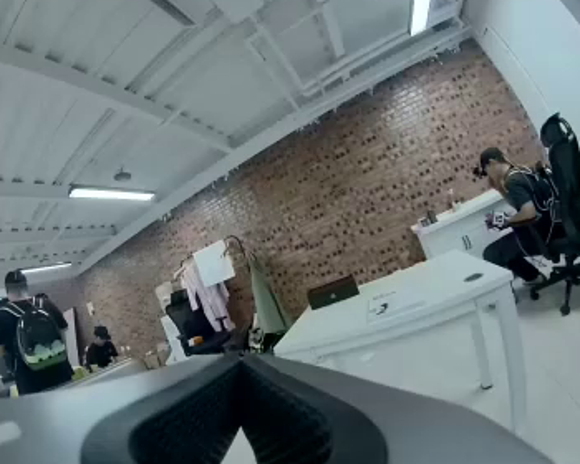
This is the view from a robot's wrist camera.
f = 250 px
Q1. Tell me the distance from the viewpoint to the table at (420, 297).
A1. 30.8 in.

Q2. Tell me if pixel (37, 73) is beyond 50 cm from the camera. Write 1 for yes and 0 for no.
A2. 1

